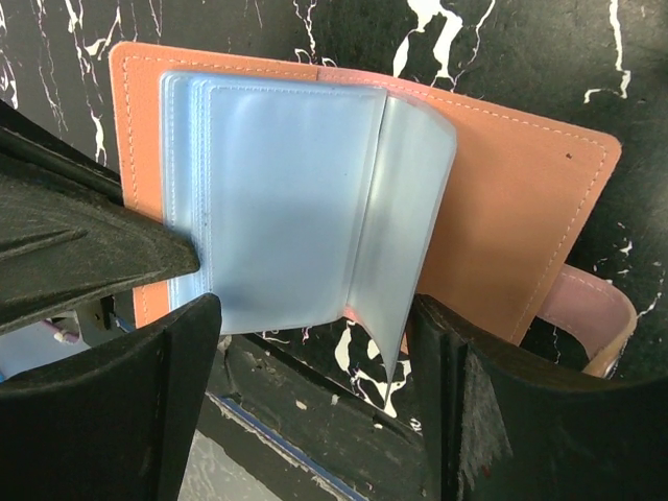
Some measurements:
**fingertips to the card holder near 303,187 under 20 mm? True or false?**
false

